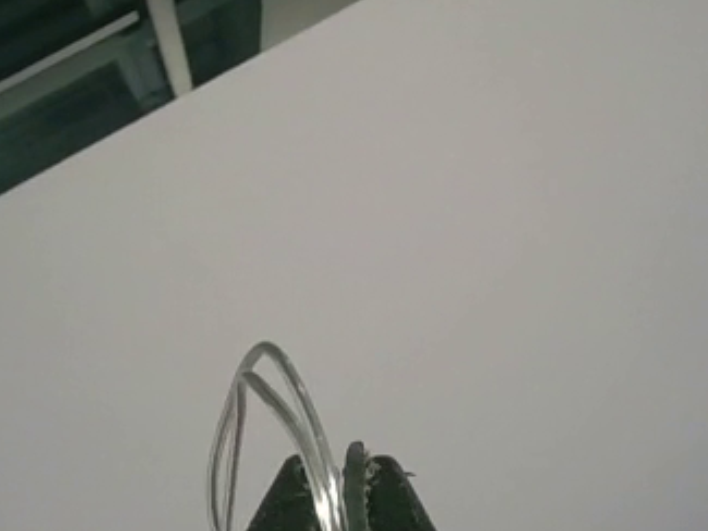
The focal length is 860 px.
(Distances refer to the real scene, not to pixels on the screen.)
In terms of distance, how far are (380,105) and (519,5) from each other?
0.547ft

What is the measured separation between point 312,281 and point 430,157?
0.153 m

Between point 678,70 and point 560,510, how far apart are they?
0.419 m

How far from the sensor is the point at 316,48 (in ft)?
2.498

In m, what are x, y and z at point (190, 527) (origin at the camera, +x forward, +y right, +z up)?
(0.717, -0.135, -0.215)

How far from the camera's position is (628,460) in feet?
2.516

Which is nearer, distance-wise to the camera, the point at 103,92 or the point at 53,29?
the point at 53,29

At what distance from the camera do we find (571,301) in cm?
77.1

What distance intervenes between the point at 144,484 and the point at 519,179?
1.367 ft

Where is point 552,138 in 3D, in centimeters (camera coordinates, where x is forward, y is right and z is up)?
(78.0, 18.2, 11.7)

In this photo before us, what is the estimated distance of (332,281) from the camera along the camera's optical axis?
29.38 inches

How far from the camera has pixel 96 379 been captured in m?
0.717

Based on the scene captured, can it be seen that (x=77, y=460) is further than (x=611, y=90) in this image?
No

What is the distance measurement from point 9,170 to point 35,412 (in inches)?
129.74

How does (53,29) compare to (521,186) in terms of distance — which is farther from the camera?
(53,29)

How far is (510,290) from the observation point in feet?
2.509

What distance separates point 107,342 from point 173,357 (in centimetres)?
5.6

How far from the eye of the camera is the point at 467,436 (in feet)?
2.465

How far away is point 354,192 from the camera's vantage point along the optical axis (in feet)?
2.476

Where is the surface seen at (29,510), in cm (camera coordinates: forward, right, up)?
(70.3, -26.4, -19.8)

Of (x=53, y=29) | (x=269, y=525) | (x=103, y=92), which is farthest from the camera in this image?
(x=103, y=92)

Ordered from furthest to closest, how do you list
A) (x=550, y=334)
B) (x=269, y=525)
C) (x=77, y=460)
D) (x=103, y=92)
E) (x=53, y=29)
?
(x=103, y=92)
(x=53, y=29)
(x=550, y=334)
(x=77, y=460)
(x=269, y=525)

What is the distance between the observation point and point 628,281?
2.556 ft
